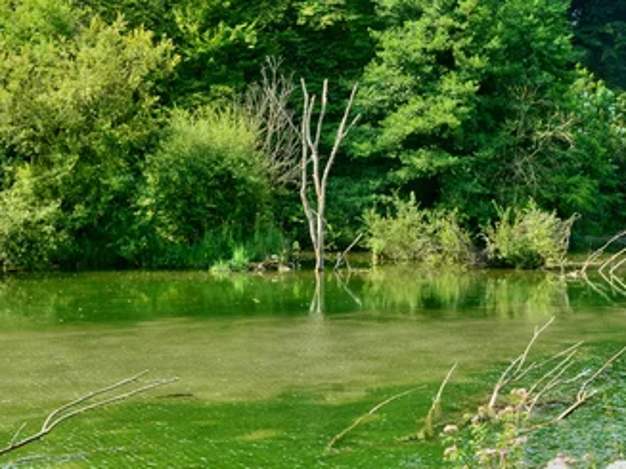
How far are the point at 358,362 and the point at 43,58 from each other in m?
16.8

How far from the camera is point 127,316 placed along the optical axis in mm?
17581

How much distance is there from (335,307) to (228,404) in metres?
8.31

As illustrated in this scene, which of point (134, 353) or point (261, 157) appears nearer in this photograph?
point (134, 353)

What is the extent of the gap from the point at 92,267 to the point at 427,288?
9.90 metres

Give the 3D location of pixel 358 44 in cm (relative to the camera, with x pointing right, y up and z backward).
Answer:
(144, 595, -3284)

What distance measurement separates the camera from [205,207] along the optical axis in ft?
89.3

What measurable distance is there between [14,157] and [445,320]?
47.7 ft

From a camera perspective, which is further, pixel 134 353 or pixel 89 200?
pixel 89 200

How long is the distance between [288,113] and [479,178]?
5907 millimetres

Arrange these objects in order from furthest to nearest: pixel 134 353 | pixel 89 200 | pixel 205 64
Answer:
1. pixel 205 64
2. pixel 89 200
3. pixel 134 353

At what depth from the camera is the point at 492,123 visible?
30.5m

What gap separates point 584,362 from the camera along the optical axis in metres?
12.6

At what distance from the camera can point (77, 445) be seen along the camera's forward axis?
9185 millimetres

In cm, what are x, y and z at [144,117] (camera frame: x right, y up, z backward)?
(-448, 310, -2781)

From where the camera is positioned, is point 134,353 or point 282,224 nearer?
point 134,353

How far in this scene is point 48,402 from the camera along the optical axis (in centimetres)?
1077

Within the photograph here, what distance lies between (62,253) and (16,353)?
13064mm

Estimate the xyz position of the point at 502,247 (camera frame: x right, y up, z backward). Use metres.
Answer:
(4.75, -0.34, -26.20)

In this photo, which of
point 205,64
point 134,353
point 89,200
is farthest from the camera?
point 205,64

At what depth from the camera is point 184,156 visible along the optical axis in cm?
2680

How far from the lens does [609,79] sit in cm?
4868

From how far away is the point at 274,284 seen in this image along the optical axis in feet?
75.7
